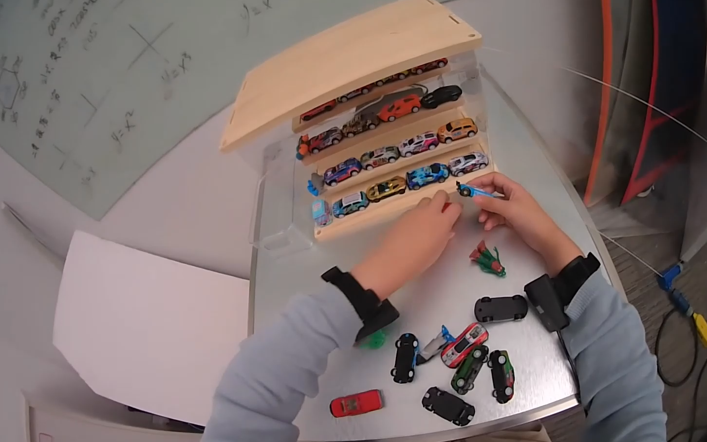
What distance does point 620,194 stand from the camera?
83.1 cm

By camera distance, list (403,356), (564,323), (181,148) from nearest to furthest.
(564,323) → (403,356) → (181,148)

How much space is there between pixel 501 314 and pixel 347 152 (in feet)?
1.419

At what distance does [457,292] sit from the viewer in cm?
38.2

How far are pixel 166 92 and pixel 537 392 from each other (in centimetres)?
95.4

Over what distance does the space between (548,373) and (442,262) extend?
21.9 centimetres

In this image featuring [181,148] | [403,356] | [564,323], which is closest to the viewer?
[564,323]

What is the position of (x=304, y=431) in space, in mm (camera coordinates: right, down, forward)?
(-88, 369, 428)

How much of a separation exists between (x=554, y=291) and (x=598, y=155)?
0.836 m

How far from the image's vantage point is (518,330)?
316mm

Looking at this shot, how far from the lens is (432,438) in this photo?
1.365 feet

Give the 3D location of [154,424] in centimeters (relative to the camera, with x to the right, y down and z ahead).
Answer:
(-141.6, 139.7, 137.7)

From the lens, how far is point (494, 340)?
0.324 meters

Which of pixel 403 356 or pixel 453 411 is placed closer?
pixel 453 411

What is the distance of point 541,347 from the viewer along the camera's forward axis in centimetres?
28.9

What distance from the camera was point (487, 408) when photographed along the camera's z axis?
0.280 metres

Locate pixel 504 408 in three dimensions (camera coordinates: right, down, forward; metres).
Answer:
(0.182, 0.220, 0.271)

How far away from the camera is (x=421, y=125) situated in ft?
1.500

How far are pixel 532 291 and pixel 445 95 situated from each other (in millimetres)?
321

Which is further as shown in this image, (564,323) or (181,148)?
(181,148)

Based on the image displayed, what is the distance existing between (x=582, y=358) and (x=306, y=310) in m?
0.323

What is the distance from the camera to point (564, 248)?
0.288 meters
